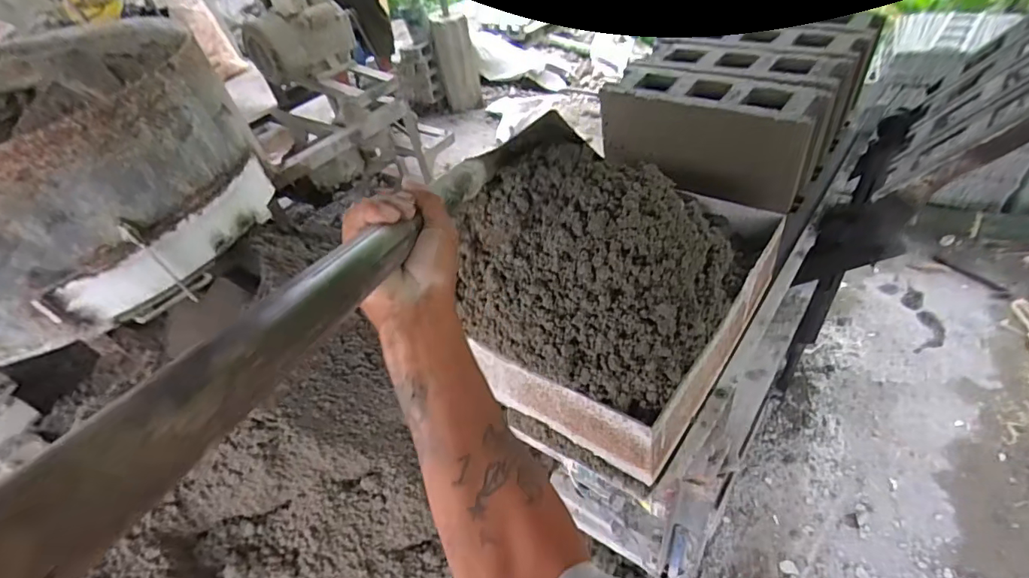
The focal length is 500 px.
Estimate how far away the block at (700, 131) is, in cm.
95.8
